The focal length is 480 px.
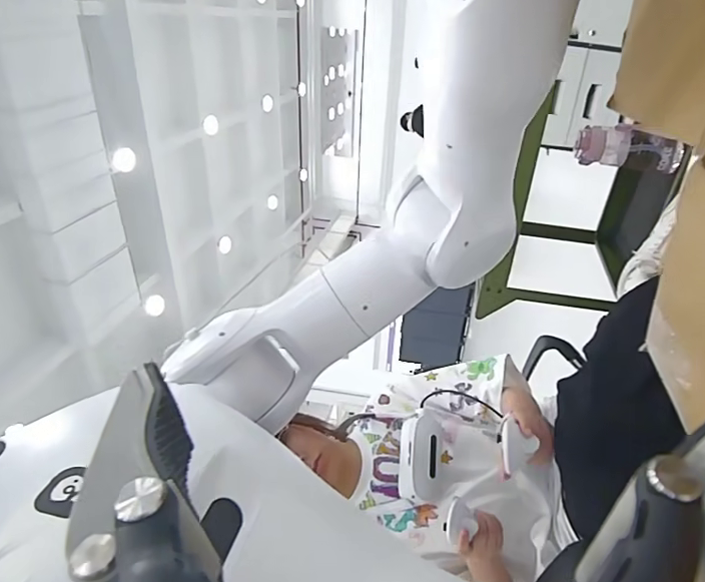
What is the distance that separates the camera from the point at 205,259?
597.7cm

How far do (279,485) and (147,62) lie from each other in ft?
18.281

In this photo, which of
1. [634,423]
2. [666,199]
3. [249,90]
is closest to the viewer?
[634,423]

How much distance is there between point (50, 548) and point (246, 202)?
6.520 metres

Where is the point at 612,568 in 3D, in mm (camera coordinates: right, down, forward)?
(39, 42, 64)

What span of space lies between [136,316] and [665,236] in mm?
5297

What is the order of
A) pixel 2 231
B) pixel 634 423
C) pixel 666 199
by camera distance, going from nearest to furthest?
pixel 634 423
pixel 666 199
pixel 2 231

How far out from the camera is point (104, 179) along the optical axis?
482.0 centimetres

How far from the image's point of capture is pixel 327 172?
747.2 centimetres

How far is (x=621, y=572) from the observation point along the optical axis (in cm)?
6.2

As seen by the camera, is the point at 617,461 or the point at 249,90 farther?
the point at 249,90

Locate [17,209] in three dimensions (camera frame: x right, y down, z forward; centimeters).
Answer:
(-274.4, -65.4, 427.9)

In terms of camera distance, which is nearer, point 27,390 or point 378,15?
point 27,390

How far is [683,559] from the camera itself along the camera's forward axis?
61mm

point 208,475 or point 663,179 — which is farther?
point 663,179

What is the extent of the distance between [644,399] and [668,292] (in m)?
0.429

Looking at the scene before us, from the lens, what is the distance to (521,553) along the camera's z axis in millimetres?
789

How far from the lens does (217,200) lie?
6082 millimetres

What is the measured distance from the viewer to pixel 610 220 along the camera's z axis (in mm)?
1200

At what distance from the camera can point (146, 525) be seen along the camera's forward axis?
0.079 m

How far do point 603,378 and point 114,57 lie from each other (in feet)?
17.485

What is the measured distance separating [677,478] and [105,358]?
5.529m

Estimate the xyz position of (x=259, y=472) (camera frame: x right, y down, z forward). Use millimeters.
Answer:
(-64, 121, 321)
